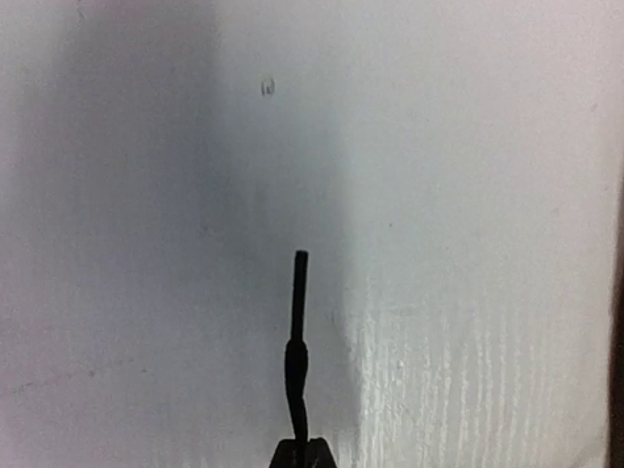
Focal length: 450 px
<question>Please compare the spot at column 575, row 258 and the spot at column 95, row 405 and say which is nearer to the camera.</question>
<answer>It's the spot at column 95, row 405.</answer>
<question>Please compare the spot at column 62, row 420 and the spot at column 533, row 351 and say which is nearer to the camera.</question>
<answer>It's the spot at column 62, row 420.</answer>
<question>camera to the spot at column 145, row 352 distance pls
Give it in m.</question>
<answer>Roughly 0.110 m from the viewpoint.</answer>
